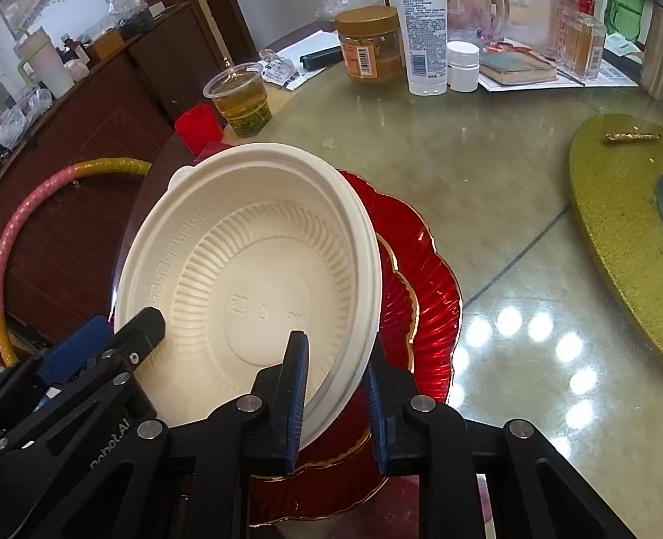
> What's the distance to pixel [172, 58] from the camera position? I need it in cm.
95.6
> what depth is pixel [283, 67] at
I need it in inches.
16.1
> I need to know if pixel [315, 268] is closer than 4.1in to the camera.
Nope.
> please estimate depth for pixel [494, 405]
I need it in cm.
17.8
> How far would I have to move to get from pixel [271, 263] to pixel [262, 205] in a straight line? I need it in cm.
3.2
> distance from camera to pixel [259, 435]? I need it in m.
0.071
